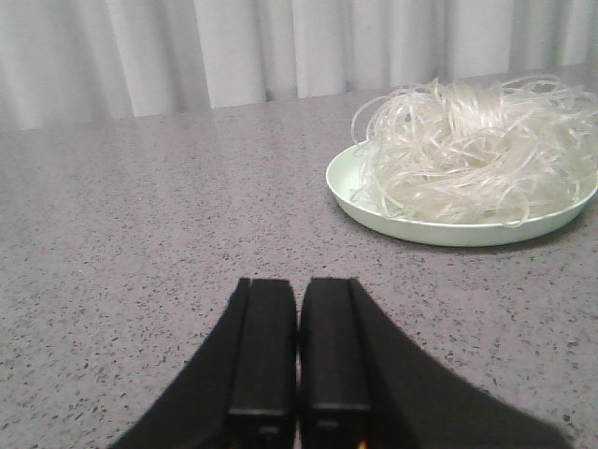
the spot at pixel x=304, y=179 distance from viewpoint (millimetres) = 397
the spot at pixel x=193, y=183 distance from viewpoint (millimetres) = 415
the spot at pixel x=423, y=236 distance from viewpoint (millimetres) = 272
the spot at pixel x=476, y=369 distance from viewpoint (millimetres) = 191
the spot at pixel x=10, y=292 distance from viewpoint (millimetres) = 285
